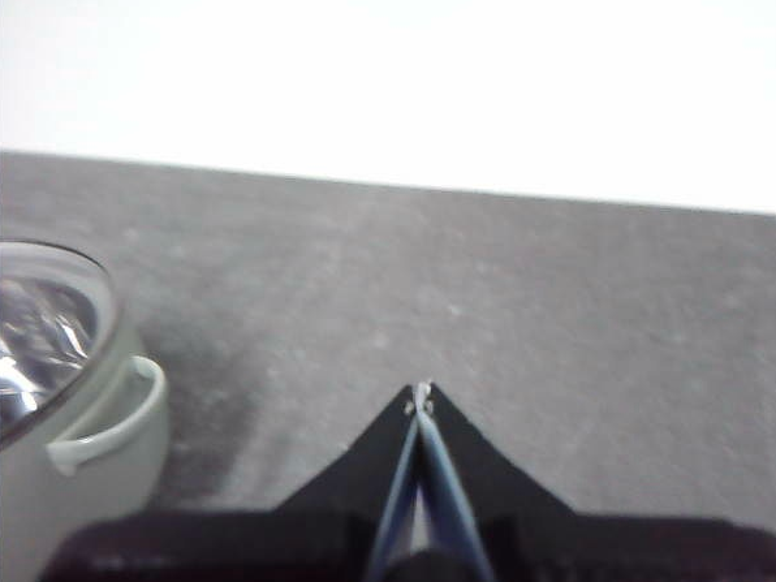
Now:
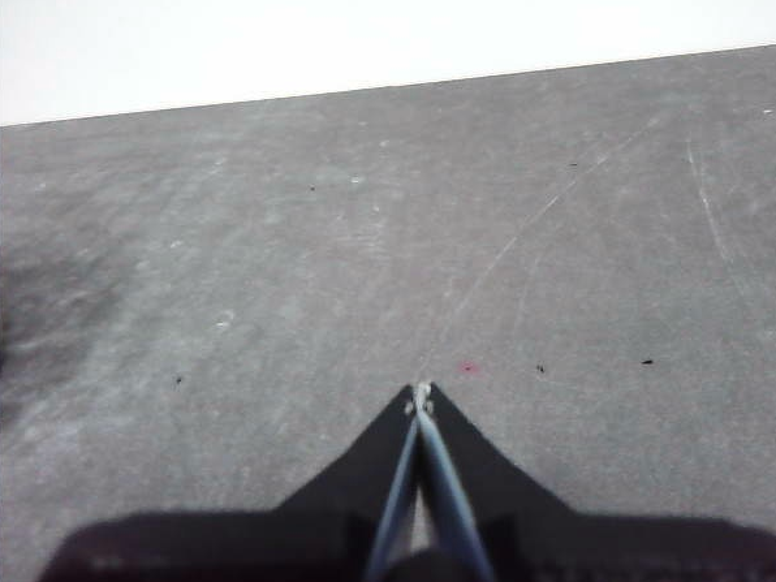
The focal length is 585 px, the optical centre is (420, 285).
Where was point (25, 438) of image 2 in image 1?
hidden
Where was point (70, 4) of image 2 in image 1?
[219, 73]
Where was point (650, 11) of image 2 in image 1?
[746, 166]
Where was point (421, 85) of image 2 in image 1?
[518, 194]
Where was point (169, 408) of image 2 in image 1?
hidden
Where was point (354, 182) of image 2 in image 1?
[454, 311]
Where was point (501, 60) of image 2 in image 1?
[597, 184]
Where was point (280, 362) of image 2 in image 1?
hidden
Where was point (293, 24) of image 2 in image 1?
[413, 123]
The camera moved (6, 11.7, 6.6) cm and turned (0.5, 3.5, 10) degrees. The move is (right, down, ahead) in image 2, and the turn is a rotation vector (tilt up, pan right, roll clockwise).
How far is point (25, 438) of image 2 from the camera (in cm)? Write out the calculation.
Match in image 1: hidden, so can't triangulate
Estimated depth ≈ 29.9 cm
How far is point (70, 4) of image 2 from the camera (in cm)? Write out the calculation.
Match in image 1: (219, 73)
Lens distortion: small
With the camera's turn undone = (219, 73) rotated by (-0.5, -3.5, -10) degrees = (144, 116)
Shift in y = 116 - 4 = 112 px
Pixels from centre = 116 - 285 = -169 px
Depth = (focal length · move down - pixels from centre · move ahead) / shift = (585 · 11.7 - (-169) · 6.6) / 112 = (6844.5 - (-1115.4)) / 112 = 7959.9 / 112 = 71.1 cm
